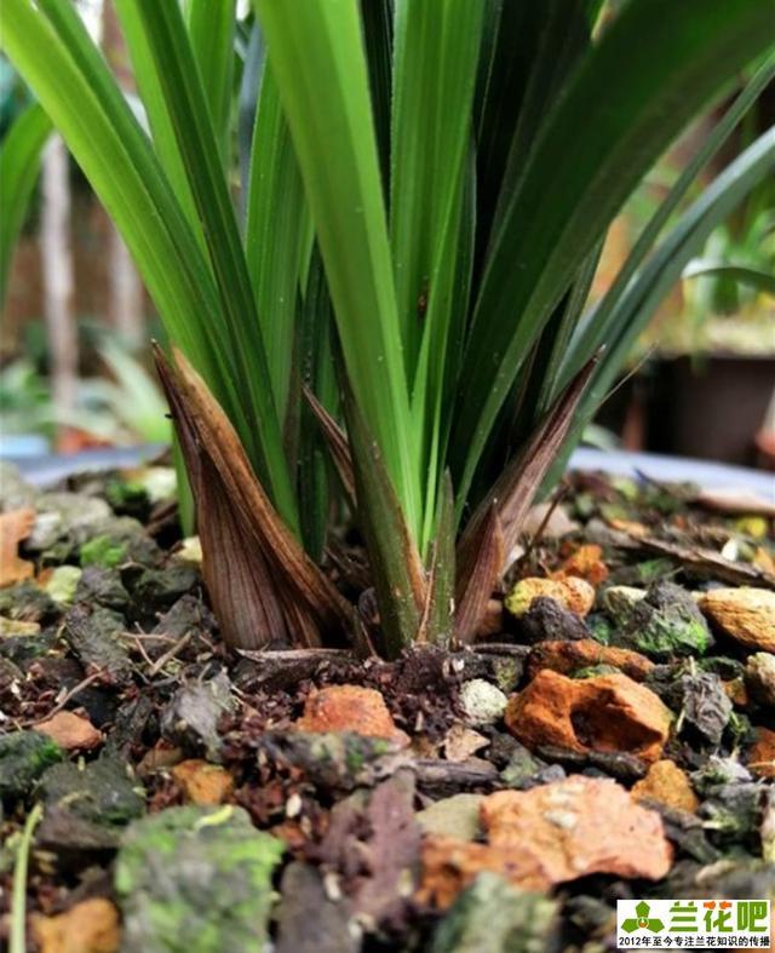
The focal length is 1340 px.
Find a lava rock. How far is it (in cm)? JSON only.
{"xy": [586, 659], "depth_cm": 20.6}
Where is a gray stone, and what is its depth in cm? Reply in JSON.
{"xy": [199, 715], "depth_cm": 18.7}
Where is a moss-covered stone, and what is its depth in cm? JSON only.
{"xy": [95, 791], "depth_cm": 18.0}
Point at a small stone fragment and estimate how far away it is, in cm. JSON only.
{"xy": [550, 840], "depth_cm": 17.0}
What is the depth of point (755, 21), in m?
0.148
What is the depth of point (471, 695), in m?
0.202
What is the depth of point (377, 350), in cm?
18.4
